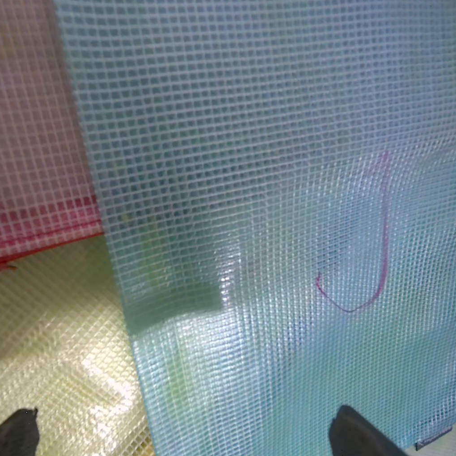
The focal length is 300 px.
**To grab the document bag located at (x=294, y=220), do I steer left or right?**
Right.

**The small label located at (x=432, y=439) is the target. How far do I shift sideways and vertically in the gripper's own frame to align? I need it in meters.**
Right 0.180 meters and down 0.124 meters.

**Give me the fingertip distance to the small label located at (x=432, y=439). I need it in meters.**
0.231 meters.

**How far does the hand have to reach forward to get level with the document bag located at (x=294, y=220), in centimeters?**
5.5 centimeters.

